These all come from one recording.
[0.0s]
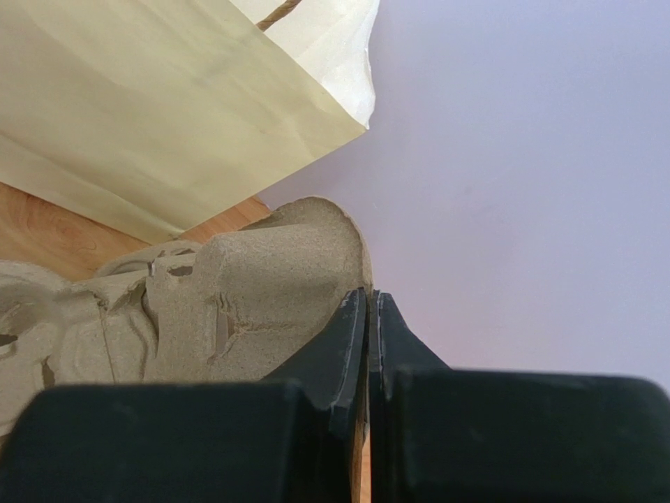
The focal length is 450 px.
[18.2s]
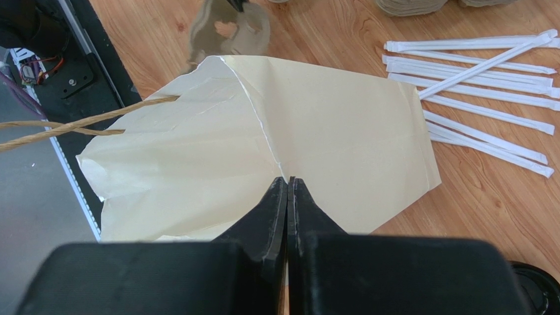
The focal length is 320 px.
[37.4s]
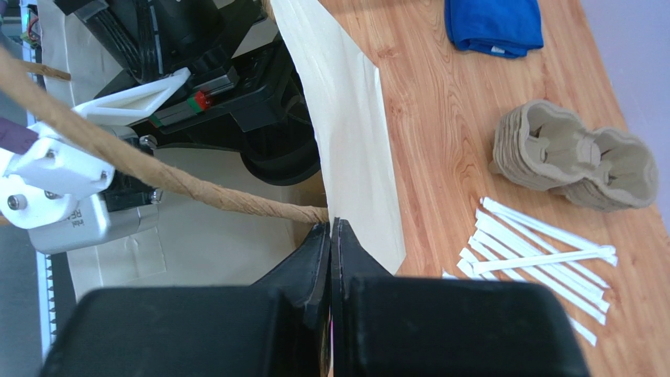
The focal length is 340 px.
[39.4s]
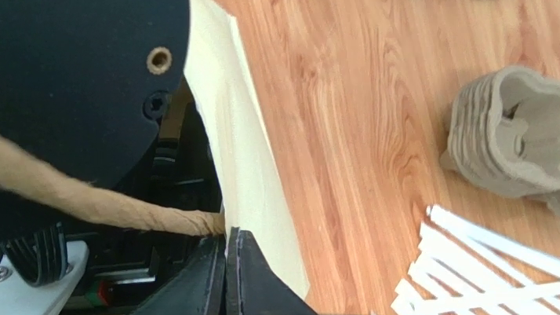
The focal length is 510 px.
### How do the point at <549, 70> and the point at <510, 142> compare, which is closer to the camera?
The point at <510, 142>.

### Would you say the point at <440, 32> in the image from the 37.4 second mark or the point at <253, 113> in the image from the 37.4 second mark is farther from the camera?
The point at <440, 32> in the image from the 37.4 second mark.

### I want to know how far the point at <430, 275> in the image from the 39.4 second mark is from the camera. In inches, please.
19.6 inches.

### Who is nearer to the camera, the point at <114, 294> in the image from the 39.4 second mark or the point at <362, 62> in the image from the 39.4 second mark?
The point at <114, 294> in the image from the 39.4 second mark.

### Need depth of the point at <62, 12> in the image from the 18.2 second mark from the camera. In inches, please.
22.1 inches.

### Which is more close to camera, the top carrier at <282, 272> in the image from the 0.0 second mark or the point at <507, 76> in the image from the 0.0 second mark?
The top carrier at <282, 272> in the image from the 0.0 second mark.

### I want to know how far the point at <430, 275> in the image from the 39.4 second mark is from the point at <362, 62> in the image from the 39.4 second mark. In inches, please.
8.6 inches.

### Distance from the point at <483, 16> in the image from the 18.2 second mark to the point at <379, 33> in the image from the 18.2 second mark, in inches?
6.1 inches.

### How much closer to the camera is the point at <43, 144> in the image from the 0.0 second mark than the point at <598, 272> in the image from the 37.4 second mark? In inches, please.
7.8 inches.

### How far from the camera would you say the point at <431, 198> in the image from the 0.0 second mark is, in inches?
15.3 inches.

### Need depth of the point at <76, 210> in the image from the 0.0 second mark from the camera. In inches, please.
15.1 inches.

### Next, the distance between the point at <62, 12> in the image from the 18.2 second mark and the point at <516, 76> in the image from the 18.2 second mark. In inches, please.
29.5 inches.

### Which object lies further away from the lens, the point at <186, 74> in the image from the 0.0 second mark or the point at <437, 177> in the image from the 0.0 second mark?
The point at <437, 177> in the image from the 0.0 second mark.

